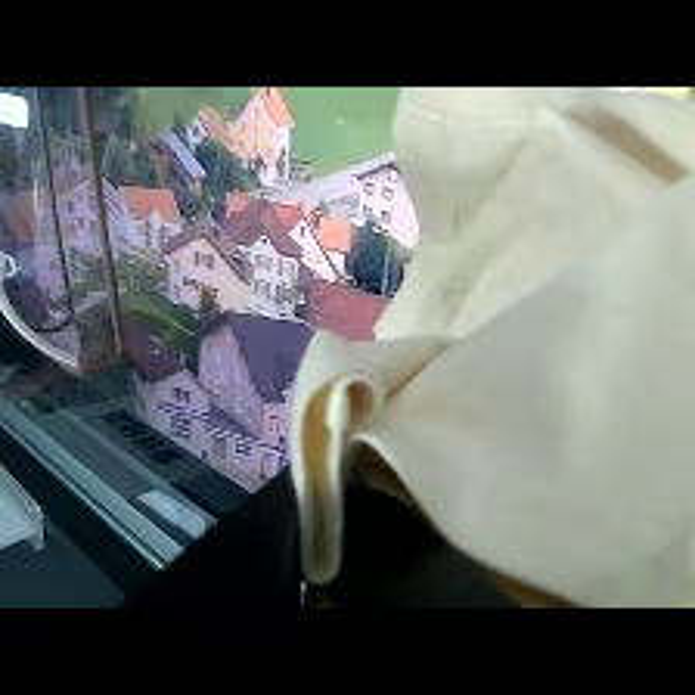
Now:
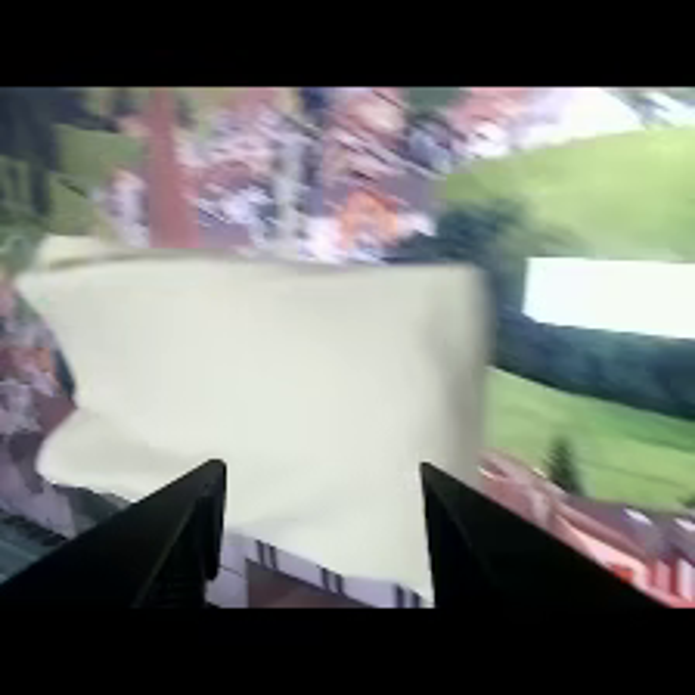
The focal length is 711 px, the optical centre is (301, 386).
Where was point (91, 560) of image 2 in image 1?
on the gripper
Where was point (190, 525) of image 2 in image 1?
on the gripper
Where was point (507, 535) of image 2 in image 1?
on the gripper
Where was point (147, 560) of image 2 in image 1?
on the gripper
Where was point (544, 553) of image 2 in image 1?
on the gripper
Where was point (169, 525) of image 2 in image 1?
on the gripper
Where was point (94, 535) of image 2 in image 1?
on the gripper
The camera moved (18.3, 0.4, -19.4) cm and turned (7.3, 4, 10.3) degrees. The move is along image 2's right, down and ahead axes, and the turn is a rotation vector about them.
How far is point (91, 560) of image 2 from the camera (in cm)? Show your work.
Same point in image 1: it moves with the camera, so can't triangulate
Depth ≈ 11.1 cm
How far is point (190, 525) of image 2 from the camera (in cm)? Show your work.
Same point in image 1: it moves with the camera, so can't triangulate
Depth ≈ 13.6 cm
